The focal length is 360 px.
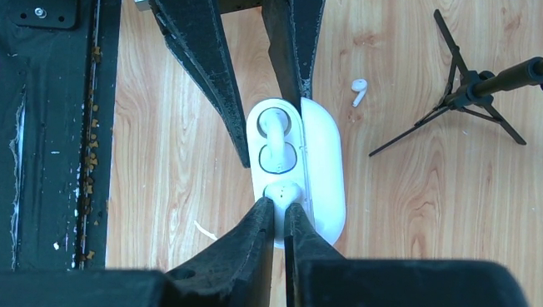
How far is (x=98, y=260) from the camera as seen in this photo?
16.87 inches

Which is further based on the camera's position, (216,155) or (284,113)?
(216,155)

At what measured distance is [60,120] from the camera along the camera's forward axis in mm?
416

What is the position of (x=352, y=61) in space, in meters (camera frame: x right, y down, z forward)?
(0.096, -0.108, 0.417)

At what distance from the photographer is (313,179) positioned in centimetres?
14.0

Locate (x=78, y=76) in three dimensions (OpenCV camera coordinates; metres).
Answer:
(-0.217, -0.086, 0.419)

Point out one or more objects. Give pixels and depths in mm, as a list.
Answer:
- black tripod stand [465,96]: 346 mm
- small white stemmed bud [361,90]: 408 mm
- hinged white lid [325,163]: 138 mm
- tiny glossy white plastic bud [283,192]: 146 mm

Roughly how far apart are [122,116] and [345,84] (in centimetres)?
25.8

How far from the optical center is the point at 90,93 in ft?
1.40

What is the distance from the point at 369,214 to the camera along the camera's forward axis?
41.0 centimetres

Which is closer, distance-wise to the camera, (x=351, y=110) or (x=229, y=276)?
(x=229, y=276)

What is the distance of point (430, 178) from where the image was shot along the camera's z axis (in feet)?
1.35

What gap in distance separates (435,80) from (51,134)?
0.45 meters

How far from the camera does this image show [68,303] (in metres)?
0.03

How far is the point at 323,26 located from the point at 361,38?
0.155 feet

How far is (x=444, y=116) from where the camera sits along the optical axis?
41.4 cm

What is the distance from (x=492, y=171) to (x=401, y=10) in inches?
8.74
